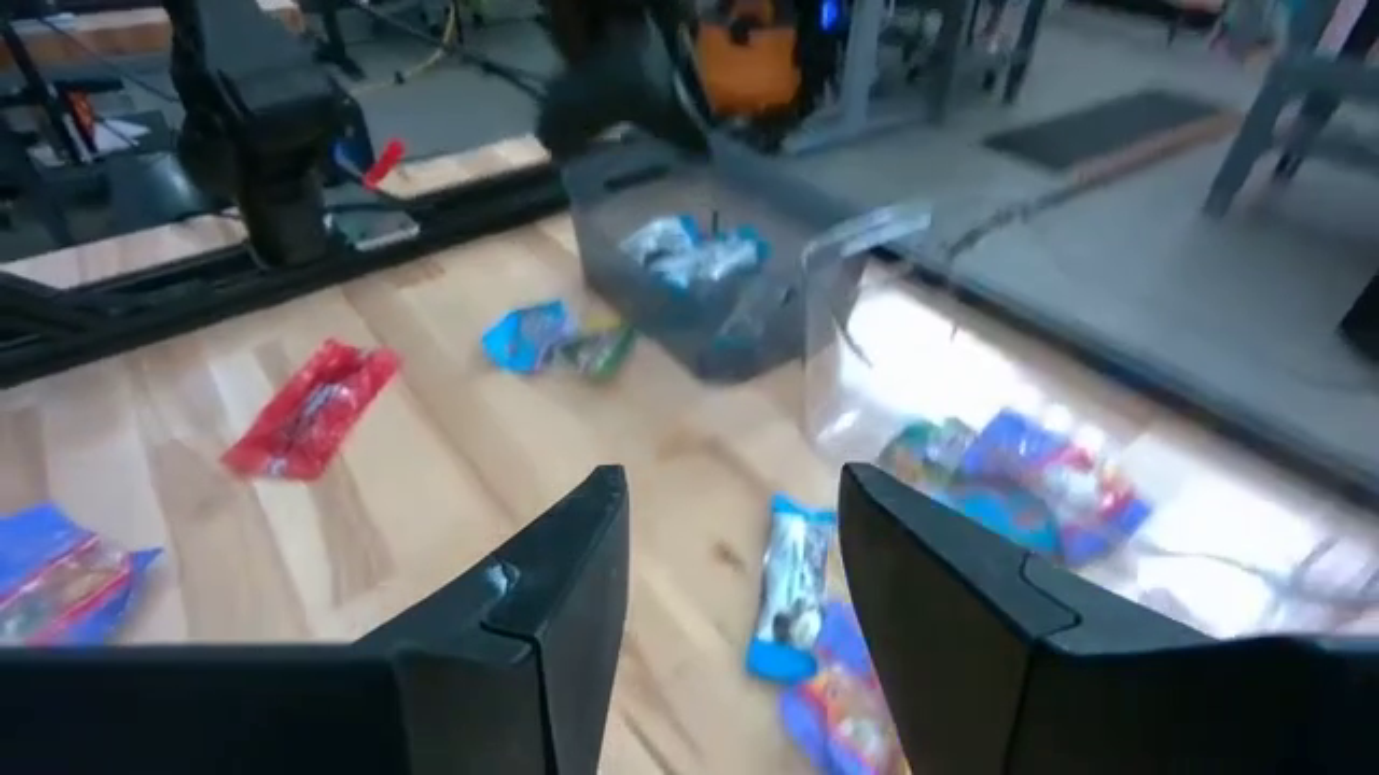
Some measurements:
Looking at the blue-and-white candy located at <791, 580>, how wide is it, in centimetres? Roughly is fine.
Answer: around 3 centimetres
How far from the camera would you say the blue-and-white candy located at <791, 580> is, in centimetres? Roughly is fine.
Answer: around 31 centimetres
